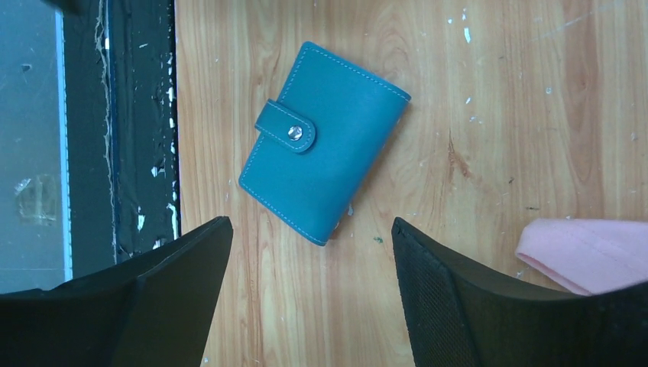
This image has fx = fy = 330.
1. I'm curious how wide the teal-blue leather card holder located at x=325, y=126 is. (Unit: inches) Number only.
3.1
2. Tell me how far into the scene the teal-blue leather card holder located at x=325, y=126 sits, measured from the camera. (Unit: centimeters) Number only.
19.8
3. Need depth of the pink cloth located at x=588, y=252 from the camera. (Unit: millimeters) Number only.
162
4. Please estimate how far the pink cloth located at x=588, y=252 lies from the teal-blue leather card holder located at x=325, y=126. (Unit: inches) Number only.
6.0
